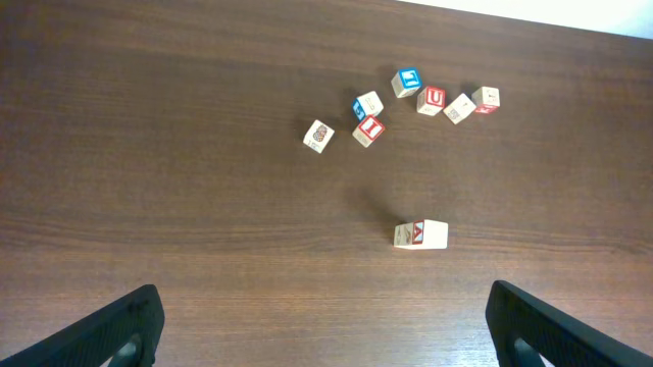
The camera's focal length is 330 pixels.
Width across the block at <422, 234>, please.
Just about 3.4cm.
Checking: how far is the block at <422, 234> from my camera right now?
That's 39.2cm.
